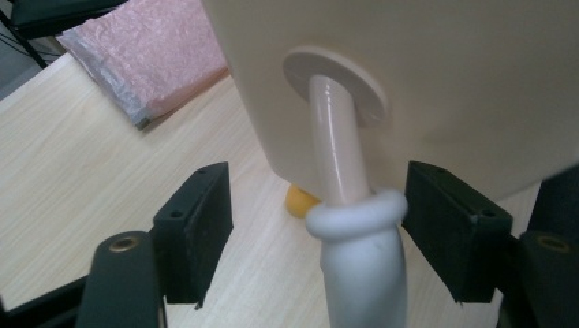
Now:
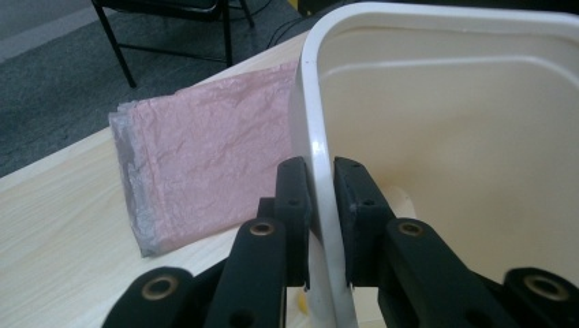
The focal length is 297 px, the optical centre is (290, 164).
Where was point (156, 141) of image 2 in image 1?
[111, 40]
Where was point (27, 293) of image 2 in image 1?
[30, 206]
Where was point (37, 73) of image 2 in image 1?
out of view
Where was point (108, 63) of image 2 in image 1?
hidden
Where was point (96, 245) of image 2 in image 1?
[85, 142]
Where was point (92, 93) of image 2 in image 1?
hidden
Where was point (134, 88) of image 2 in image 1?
hidden
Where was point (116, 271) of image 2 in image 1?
[115, 153]
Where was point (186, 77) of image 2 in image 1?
hidden
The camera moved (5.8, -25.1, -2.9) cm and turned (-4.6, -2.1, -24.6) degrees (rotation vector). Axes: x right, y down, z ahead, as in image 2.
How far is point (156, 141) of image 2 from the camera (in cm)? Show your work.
Match in image 1: (111, 40)
Lens distortion: small
With the camera's turn undone = (111, 40) rotated by (4.6, 2.1, 24.6) degrees = (192, -50)
Shift in y = -50 − 141 = -191 px
Pixels from centre = -50 − 164 = -214 px
Depth = (focal length × move down − pixels from centre × move ahead) / shift = (297 × (-25.1) − (-214) × (-2.9)) / (-191) = (-7454.7 − 620.6) / (-191) = -8075.3 / (-191) = 42.3 cm
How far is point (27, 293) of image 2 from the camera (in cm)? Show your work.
Match in image 1: (30, 206)
Lens distortion: small
With the camera's turn undone = (30, 206) rotated by (4.6, 2.1, 24.6) degrees = (58, 75)
Shift in y = 75 − 293 = -218 px
Pixels from centre = 75 − 164 = -89 px
Depth = (focal length × move down − pixels from centre × move ahead) / shift = (297 × (-25.1) − (-89) × (-2.9)) / (-218) = (-7454.7 − 258.1) / (-218) = -7712.8 / (-218) = 35.4 cm
